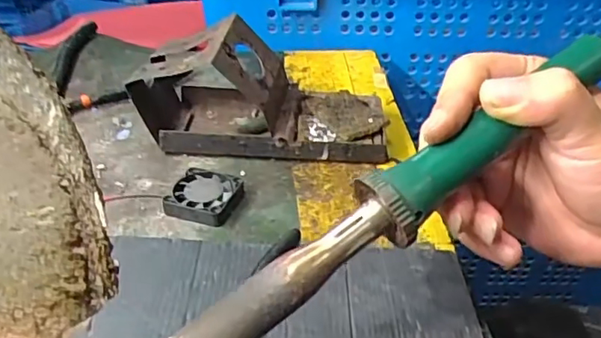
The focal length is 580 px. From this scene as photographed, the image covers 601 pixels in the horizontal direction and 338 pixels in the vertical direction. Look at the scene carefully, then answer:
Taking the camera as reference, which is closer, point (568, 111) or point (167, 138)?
point (568, 111)

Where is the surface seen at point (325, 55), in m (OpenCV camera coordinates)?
(0.024, -0.109, 0.557)

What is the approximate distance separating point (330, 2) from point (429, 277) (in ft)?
1.099

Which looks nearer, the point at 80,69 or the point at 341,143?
the point at 341,143

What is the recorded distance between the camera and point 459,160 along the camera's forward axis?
0.754 feet

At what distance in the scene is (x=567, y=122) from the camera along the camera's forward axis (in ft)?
0.741

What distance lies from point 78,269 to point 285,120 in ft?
0.704

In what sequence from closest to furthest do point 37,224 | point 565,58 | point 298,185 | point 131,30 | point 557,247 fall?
point 37,224 → point 565,58 → point 557,247 → point 298,185 → point 131,30

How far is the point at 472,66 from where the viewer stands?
0.825 feet

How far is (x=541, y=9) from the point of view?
56.9 centimetres

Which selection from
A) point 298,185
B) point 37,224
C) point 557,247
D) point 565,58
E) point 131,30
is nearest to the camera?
point 37,224

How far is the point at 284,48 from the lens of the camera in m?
0.603

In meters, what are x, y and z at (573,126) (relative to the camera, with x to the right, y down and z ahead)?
(0.107, -0.017, 0.227)

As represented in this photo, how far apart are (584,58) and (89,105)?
36.0cm

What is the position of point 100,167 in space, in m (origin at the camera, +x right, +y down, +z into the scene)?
(-0.138, -0.001, 0.402)

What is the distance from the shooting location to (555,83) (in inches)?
8.77

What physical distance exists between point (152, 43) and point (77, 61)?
4.401 feet

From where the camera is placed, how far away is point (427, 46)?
0.598 m

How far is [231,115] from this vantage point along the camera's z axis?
0.464m

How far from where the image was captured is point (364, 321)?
29.2cm

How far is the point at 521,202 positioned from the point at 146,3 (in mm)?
1741

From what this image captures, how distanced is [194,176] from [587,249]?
235 millimetres

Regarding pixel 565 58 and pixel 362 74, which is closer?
pixel 565 58
